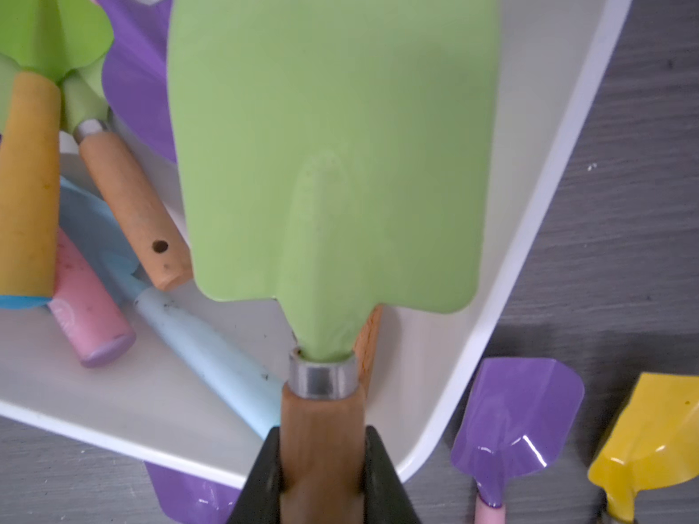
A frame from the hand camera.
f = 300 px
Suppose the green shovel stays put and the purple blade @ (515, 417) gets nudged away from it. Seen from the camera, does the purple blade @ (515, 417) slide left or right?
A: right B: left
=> A
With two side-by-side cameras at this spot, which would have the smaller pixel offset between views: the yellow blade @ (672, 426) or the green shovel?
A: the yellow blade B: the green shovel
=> A
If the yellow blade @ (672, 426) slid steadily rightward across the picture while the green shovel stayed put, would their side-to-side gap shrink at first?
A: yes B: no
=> B
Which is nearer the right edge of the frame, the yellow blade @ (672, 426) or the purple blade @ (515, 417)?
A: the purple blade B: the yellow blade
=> B
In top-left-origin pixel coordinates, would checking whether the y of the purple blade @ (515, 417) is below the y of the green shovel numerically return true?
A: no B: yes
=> A
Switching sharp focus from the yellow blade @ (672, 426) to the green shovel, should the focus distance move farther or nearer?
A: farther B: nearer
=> B
